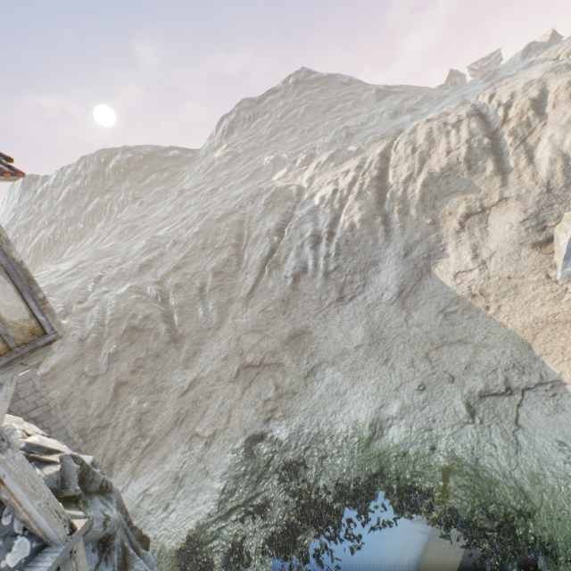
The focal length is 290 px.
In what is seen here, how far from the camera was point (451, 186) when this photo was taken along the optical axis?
75.2 feet

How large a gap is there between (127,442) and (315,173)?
38.3 metres

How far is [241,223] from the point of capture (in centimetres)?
3838

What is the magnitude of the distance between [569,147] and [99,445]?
116 feet

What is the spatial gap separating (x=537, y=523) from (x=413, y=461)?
138 inches

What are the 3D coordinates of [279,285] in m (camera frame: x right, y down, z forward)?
(-0.50, -0.04, 24.64)

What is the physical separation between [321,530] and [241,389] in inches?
351

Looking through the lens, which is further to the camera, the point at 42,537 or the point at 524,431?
the point at 524,431

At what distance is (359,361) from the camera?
1600 cm

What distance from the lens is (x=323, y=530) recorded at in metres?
9.70

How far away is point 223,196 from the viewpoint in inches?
2009

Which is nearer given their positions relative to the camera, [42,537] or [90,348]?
[42,537]

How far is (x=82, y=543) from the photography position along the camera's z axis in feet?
16.1

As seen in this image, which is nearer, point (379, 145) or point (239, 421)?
point (239, 421)

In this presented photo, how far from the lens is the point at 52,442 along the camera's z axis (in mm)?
8609

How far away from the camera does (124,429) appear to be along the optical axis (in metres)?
18.5

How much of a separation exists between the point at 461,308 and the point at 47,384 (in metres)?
30.4

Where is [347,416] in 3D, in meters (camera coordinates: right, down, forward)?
(2.93, 6.18, 13.51)

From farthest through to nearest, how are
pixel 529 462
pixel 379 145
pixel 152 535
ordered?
pixel 379 145 > pixel 152 535 > pixel 529 462

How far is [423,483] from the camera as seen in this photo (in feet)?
32.0

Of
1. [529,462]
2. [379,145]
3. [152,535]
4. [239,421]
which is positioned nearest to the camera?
[529,462]

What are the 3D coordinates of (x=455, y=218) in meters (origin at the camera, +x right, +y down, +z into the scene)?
(12.23, -4.85, 20.55)

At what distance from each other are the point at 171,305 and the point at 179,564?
2023cm
